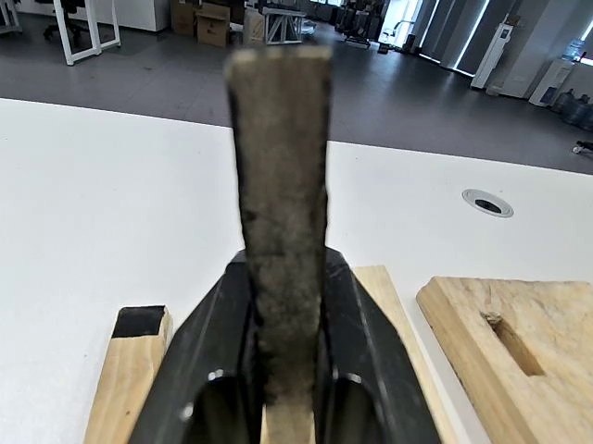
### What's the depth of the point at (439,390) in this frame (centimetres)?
The point at (439,390) sits about 15.8 cm away.

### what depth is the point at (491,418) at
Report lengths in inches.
Somewhere near 5.5 in.

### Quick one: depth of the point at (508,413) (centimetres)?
Looks like 13.2 cm.

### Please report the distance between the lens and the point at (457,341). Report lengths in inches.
Somewhere near 6.5 in.

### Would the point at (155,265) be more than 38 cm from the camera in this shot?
no

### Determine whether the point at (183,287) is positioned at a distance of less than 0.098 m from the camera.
no

